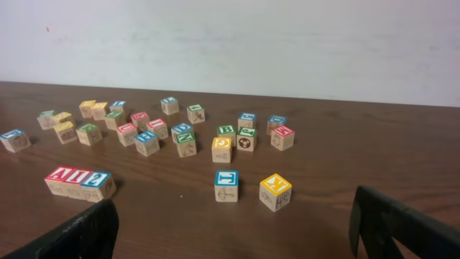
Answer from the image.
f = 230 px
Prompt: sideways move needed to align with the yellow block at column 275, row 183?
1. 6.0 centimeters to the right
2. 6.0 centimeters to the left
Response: 1

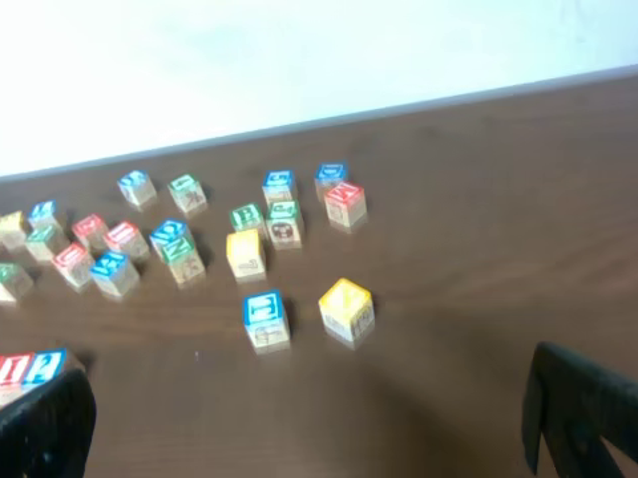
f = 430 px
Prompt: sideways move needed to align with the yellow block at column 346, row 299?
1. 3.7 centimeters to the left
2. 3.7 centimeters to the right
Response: 2

